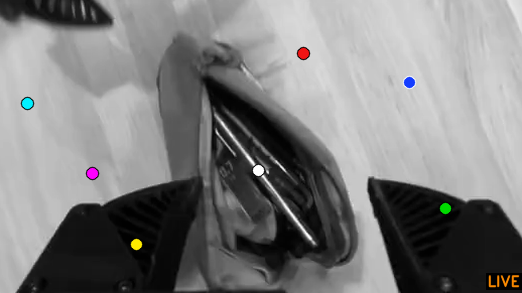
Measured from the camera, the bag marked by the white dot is 31.1cm away.
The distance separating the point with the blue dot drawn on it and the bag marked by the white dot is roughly 19.6cm.
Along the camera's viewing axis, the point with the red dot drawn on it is 37.5cm out.
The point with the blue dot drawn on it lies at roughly 38.4cm from the camera.
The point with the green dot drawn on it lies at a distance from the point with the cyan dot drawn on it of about 35.3cm.
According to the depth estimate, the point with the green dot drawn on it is 11.3cm from the camera.
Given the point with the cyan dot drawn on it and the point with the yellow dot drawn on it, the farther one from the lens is the point with the cyan dot drawn on it.
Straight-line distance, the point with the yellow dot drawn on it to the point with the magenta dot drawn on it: 25.6cm.
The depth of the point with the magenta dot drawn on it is 33.7cm.
